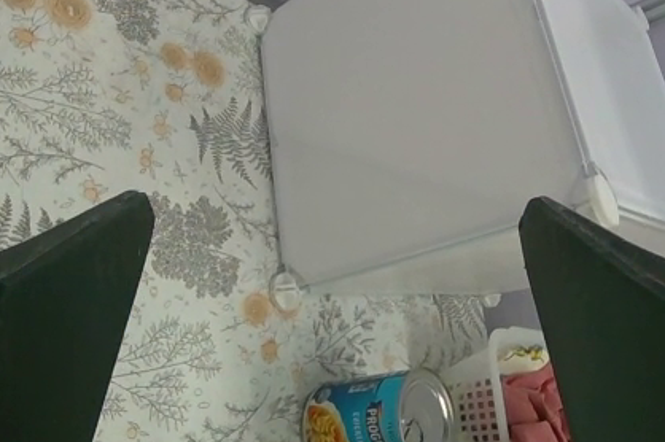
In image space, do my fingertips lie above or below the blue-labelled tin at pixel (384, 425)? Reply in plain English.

In the 2D image, the fingertips are above the blue-labelled tin at pixel (384, 425).

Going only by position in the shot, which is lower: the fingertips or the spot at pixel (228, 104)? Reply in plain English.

In the shot, the fingertips appear lower than the spot at pixel (228, 104).

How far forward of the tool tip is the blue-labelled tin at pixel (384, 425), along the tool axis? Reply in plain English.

The along-axis distance from the fingertips to the blue-labelled tin at pixel (384, 425) works out to 2.1 inches.

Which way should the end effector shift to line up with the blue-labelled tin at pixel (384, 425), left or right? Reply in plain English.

Relative to the gripper, the blue-labelled tin at pixel (384, 425) is on the right.

